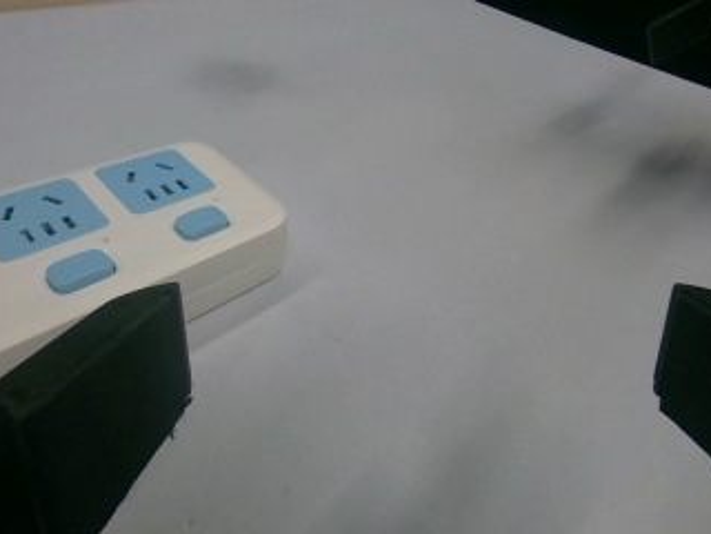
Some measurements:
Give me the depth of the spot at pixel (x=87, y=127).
Around 26.6 cm
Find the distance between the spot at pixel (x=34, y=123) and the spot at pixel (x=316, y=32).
Around 23.7 cm
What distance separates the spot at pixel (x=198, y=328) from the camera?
Around 18.2 cm
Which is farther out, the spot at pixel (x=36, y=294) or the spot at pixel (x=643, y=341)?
The spot at pixel (x=643, y=341)
